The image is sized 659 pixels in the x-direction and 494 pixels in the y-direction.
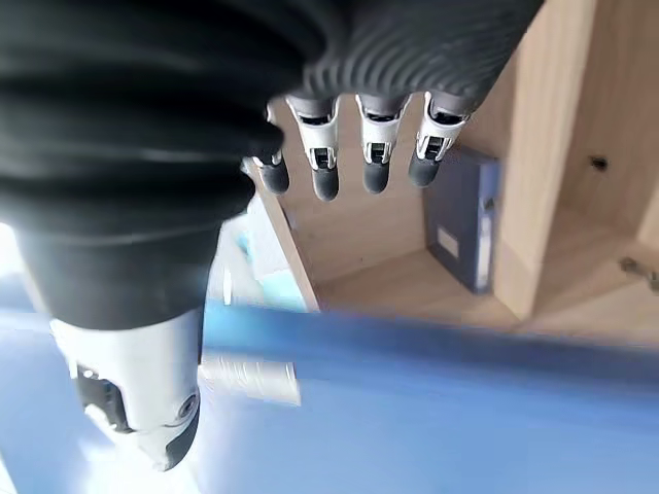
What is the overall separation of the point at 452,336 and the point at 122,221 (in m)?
0.124

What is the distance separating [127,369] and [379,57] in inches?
3.21

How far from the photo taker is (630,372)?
0.390ft

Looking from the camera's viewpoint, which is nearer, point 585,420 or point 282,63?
point 282,63

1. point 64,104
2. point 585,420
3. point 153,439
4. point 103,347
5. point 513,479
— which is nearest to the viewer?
point 64,104

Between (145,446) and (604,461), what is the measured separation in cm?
17.9

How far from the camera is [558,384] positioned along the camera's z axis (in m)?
0.125

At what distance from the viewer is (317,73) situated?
0.065 m

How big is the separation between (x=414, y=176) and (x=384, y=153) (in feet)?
0.075

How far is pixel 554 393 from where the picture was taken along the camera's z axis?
125mm

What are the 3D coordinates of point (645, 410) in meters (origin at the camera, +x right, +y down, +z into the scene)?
(0.122, 0.054, 0.116)

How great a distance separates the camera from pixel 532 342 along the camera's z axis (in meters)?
0.133

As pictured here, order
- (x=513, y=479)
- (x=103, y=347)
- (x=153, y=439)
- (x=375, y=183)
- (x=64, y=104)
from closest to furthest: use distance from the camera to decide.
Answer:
1. (x=64, y=104)
2. (x=103, y=347)
3. (x=153, y=439)
4. (x=513, y=479)
5. (x=375, y=183)

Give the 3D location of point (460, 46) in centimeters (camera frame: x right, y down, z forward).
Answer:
(3.0, -4.3, 6.5)

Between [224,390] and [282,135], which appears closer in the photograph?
[282,135]

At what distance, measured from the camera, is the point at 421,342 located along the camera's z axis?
0.131 meters

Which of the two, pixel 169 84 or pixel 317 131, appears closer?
pixel 169 84

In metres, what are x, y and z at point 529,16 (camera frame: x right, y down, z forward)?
(0.043, -0.049, 0.063)

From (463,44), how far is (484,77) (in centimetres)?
1.8

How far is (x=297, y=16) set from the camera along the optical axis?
4.8cm

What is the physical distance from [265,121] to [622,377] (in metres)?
0.154

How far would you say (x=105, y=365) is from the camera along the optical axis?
0.067 metres

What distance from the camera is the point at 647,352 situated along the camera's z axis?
119 mm
